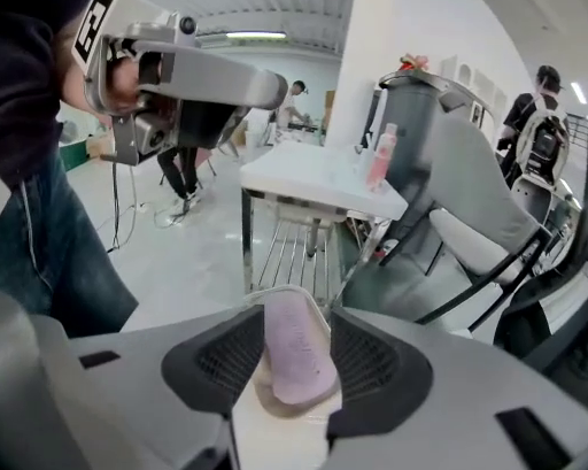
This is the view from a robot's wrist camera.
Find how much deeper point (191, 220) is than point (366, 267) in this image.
0.46 metres

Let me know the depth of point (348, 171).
0.62 metres

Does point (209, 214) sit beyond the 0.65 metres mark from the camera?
yes

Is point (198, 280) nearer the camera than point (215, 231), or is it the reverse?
point (198, 280)

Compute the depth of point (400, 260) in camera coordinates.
0.99 metres

